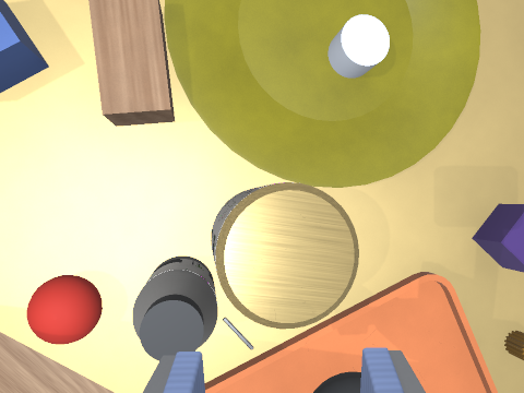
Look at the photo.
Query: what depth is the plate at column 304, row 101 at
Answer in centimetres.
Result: 32.7 centimetres
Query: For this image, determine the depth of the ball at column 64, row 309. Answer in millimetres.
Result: 267 millimetres
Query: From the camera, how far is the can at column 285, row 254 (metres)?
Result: 0.216 metres
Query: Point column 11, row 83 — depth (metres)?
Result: 0.299 metres
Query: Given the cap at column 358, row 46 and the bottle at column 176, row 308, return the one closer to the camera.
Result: The bottle
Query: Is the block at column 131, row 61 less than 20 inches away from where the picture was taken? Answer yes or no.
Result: Yes
